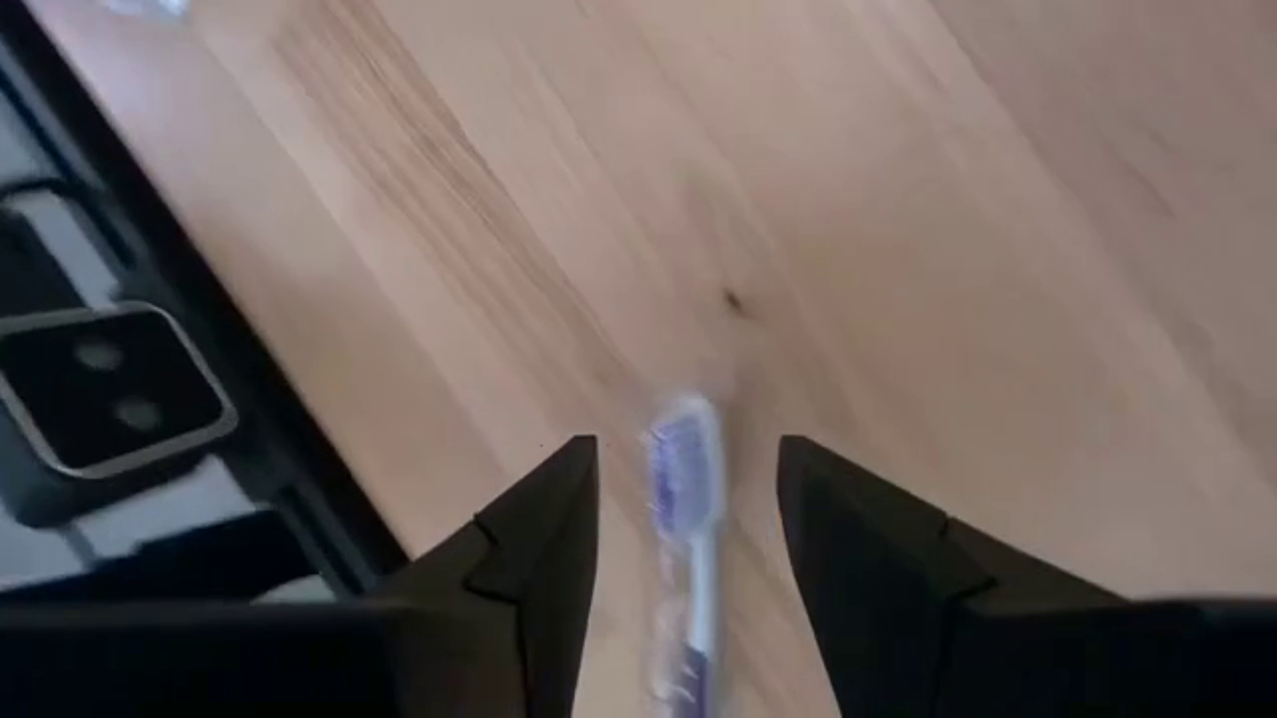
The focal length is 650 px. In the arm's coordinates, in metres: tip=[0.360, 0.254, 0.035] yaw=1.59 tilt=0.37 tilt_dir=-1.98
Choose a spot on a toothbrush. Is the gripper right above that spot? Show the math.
Toothbrush: at (685, 447)
Where the gripper would land: (744, 398)
Offset right in the image ≈ -0.012 m
Offset up in the image ≈ -0.012 m
Image right, in the arm's axes = (cos(yaw), sin(yaw)) = (cos(1.59), sin(1.59)) = (-0.019, 1.000)
Image up, in the arm's axes = (-sin(yaw), cos(yaw)) = (-1.000, -0.019)
Move = offset right * image right + offset up * image up = -0.012 * (-0.019, 1.000) + (-0.012) * (-1.000, -0.019) = (0.012, -0.012) m
New position = tip + move = (0.360, 0.254) + (0.012, -0.012) = (0.372, 0.242) m
Distance to move = sqrt(0.012^2 + (-0.012)^2) = 0.017 m
Lined up (within 0.02 m)? 0.017 < 0.02, so yes
